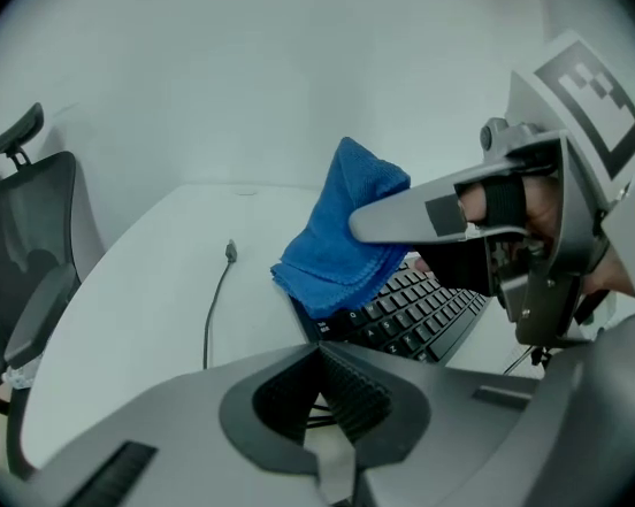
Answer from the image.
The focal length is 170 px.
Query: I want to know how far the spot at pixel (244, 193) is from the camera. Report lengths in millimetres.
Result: 415 mm
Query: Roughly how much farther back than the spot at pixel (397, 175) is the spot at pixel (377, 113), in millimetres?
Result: 373 mm
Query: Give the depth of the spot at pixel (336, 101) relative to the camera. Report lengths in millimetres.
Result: 416 mm
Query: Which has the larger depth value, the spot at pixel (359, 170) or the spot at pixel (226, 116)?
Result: the spot at pixel (226, 116)
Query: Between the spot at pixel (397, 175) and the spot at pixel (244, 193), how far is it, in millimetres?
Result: 416 mm
